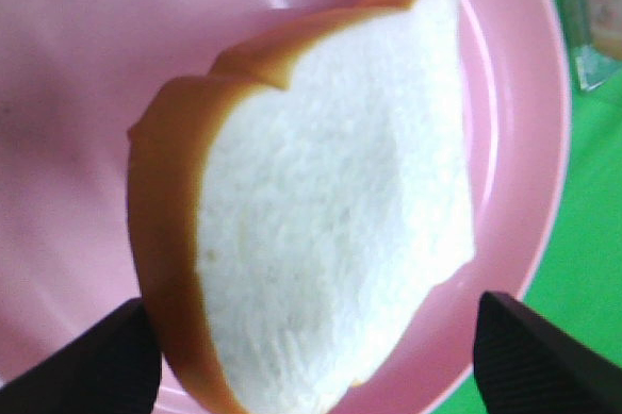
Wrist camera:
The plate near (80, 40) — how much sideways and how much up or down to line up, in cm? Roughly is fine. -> Correction is 6 cm left and 6 cm up.
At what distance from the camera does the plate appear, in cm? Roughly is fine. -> Estimated at 14 cm.
